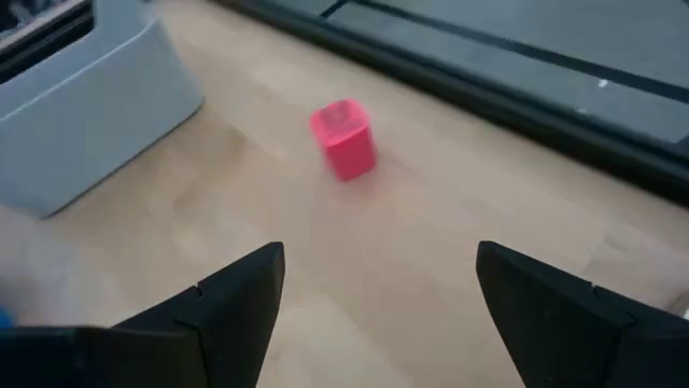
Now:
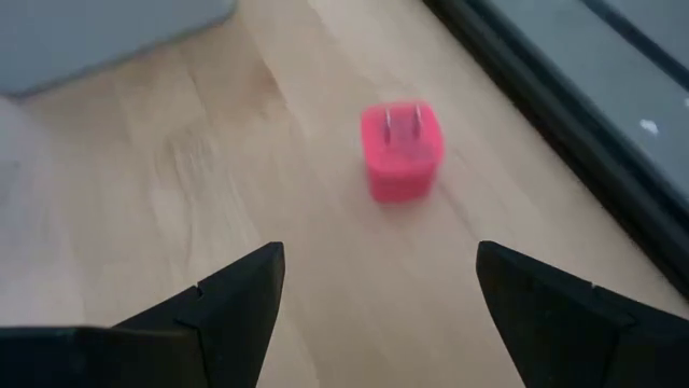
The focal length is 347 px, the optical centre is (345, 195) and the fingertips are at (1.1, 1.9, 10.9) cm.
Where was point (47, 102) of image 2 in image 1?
[78, 209]
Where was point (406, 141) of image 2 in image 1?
[343, 123]
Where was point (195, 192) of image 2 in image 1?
[208, 225]
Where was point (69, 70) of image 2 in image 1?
[91, 179]
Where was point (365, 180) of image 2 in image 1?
[328, 166]
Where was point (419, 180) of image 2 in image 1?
[360, 141]
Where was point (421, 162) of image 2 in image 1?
[357, 129]
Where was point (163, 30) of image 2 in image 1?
[156, 129]
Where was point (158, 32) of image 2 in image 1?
[153, 132]
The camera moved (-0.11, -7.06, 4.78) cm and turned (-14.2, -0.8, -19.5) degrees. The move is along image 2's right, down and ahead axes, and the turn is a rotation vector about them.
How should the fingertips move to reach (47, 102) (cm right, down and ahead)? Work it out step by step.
Same point in image 1: (78, 209)
Lens distortion: small
Without the rotation = (78, 209) rotated by (14.2, 0.8, 19.5) degrees = (97, 29)
Parallax in y = 29 - 102 = -73 px
Pixels from centre = 29 - 195 = -166 px
Depth = (focal length × move down - pixels from centre × move ahead) / parallax = (347 × (-7.06) - (-166) × 4.78) / (-73) = (-2449.82 - (-793.48)) / (-73) = -1656.34 / (-73) = 22.7 cm
Right of the camera ≈ -19.8 cm
Down from the camera ≈ -6.1 cm
From the fingertips = (right, down, depth) - fingertips = (-19.8, -6.1, 22.7) - (1.1, 1.9, 10.9) = (-20.9, -8.0, 11.8) cm
Would the fingertips close on that exact spot? no
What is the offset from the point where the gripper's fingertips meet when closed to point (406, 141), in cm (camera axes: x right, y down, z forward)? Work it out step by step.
Same point in image 1: (343, 123)
Lens distortion: small
Without the rotation = (343, 123) rotated by (14.2, 0.8, 19.5) degrees = (390, 33)
Parallax in y = 33 - 141 = -108 px
Pixels from centre = 33 - 195 = -162 px
Depth = (focal length × move down - pixels from centre × move ahead) / parallax = (347 × (-7.06) - (-162) × 4.78) / (-108) = (-2449.82 - (-774.36)) / (-108) = -1675.46 / (-108) = 15.5 cm
Right of the camera = (x - centre x) × depth / focal length = (406 - 345) × 15.5 / 347 = 2.7 cm
Down from the camera = (y - centre y) × depth / focal length = (141 - 195) × 15.5 / 347 = -2.4 cm
From the fingertips = (right, down, depth) - fingertips = (2.7, -2.4, 15.5) - (1.1, 1.9, 10.9) = (1.6, -4.3, 4.6) cm
Would the fingertips close on that exact spot? no
